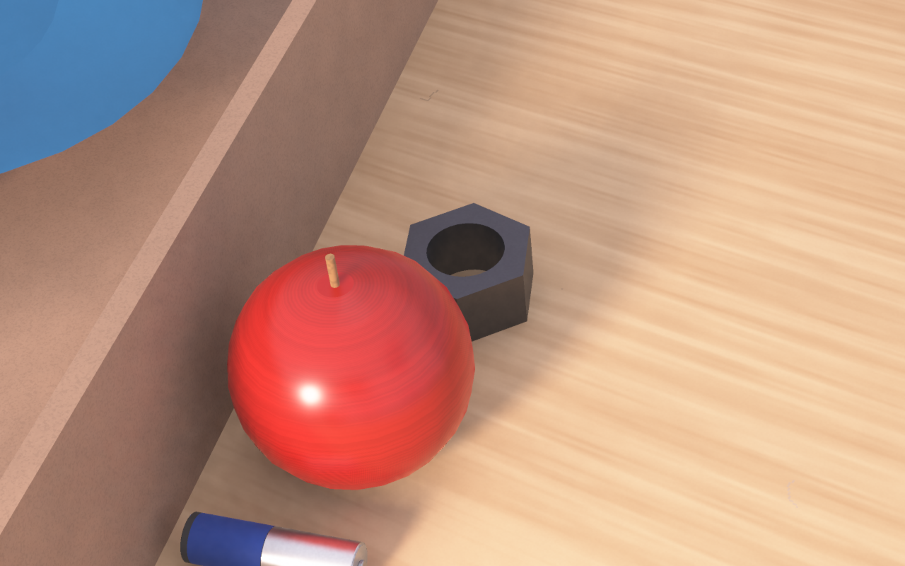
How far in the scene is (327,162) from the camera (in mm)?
545

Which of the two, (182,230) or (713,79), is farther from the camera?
(713,79)

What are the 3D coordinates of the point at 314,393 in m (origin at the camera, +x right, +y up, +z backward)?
(-0.036, -0.029, -0.423)

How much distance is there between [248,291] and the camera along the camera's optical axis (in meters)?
0.49

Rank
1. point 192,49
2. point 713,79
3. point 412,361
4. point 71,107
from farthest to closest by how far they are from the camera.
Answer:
point 192,49, point 713,79, point 71,107, point 412,361

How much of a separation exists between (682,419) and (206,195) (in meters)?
0.15

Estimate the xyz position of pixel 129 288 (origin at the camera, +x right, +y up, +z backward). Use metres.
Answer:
(-0.085, -0.001, -0.425)

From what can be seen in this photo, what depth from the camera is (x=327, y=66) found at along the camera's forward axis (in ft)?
1.75

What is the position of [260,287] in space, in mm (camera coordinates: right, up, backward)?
(-53, -1, -449)

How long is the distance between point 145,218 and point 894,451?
0.859 feet

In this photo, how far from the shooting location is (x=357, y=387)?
422 mm

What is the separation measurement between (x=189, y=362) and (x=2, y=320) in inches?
3.98

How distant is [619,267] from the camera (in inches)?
20.56

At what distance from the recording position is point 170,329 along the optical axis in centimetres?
44.2

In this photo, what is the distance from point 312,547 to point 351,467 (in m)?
0.02

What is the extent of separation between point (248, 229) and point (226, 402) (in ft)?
0.17

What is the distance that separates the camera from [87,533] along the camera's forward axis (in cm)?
41.0

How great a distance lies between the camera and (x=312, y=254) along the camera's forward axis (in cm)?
45.1

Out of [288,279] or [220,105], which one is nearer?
[288,279]

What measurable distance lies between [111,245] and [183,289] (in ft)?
0.36

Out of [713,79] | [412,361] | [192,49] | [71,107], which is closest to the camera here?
[412,361]

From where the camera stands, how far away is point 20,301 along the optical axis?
0.53 meters
